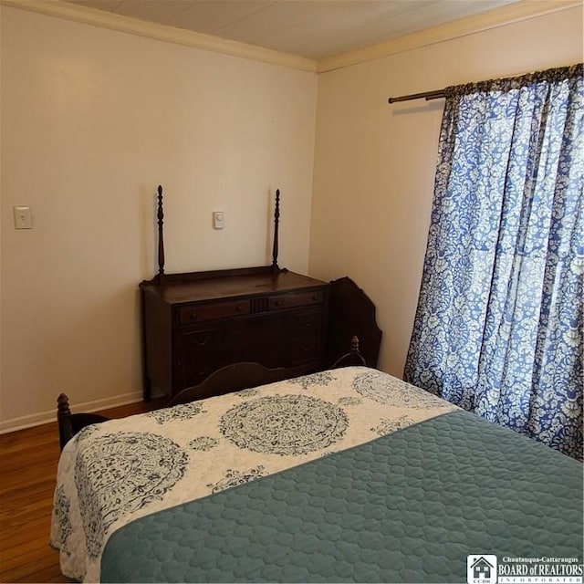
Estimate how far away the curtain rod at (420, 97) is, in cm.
265.2
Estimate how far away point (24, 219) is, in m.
2.533
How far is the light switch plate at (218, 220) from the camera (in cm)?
317.0
